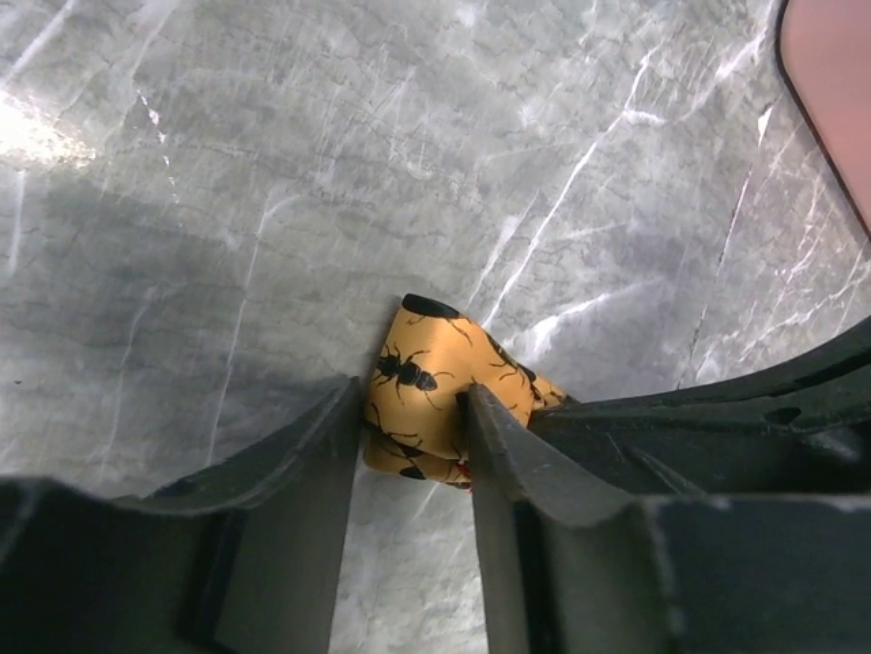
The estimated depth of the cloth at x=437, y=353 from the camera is six inches.
